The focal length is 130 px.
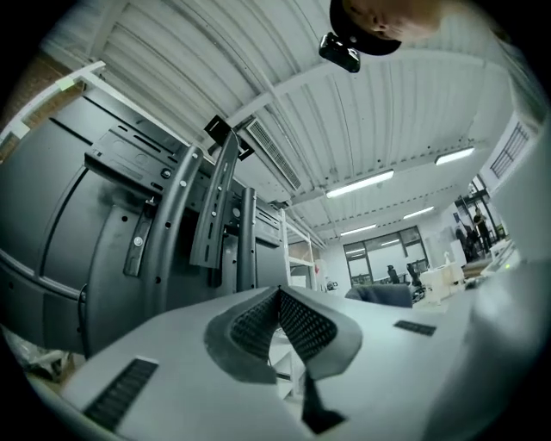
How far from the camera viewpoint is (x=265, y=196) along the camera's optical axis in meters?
2.15

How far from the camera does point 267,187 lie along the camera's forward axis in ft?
6.40

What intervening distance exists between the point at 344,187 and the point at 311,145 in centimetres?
81.4

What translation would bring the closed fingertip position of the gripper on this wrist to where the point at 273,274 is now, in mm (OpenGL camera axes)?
(-17, -191, -466)

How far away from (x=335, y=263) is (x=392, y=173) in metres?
3.90

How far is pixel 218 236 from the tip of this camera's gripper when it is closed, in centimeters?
25.8

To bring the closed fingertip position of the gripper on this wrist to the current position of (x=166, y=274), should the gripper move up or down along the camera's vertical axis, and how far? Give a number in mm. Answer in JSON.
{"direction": "down", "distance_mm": 28}

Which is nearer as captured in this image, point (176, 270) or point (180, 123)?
point (176, 270)

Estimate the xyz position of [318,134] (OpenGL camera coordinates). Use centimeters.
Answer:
(57.7, 115.1, -148.5)

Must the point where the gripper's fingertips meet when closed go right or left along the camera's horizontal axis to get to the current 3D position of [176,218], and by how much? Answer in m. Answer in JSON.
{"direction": "left", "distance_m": 0.184}

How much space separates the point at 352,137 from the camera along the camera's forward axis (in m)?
1.47

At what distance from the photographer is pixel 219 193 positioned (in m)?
0.36

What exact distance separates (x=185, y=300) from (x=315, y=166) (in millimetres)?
2224

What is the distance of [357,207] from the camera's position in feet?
10.06

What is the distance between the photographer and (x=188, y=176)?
243mm

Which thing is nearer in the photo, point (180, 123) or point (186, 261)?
point (186, 261)

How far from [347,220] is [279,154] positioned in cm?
308.1

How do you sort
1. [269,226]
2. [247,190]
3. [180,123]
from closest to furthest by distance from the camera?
1. [247,190]
2. [269,226]
3. [180,123]

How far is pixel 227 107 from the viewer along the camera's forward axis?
1.15 meters

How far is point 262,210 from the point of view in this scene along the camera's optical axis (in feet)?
2.35

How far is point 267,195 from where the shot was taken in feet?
6.97

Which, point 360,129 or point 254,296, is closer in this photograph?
point 254,296

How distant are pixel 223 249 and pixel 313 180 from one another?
220.9cm

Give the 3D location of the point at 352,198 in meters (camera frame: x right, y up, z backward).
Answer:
(1.800, 0.541, -2.750)

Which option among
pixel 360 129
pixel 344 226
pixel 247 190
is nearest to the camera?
pixel 247 190

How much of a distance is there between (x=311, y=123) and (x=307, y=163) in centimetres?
62.7

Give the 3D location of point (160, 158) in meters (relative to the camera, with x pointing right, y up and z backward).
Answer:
(-0.270, 0.150, -0.228)
